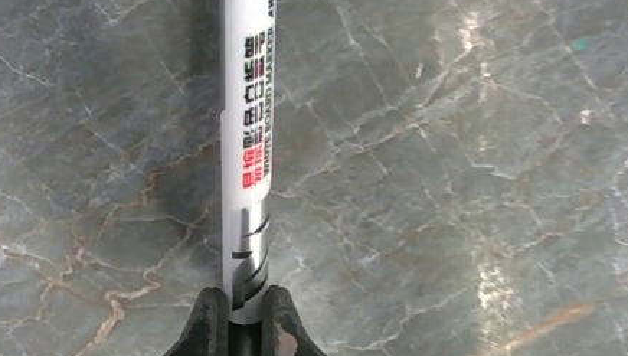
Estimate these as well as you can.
The estimated distance from the white marker near (249, 79) to the spot at pixel (458, 85) is 5.0 centimetres.
The scene depth at the white marker near (249, 79) is 12.3 centimetres.
Between the spot at pixel (415, 173) and the spot at pixel (615, 274), the one lying at greater depth is the spot at pixel (615, 274).
Measured point to point, the spot at pixel (412, 78) and the spot at pixel (615, 274) are 9.1 centimetres apart.
distance from the spot at pixel (415, 173) to the spot at pixel (283, 307) is roughly 4.9 centimetres
The spot at pixel (124, 270) appears at a camera distance of 15.2 centimetres.
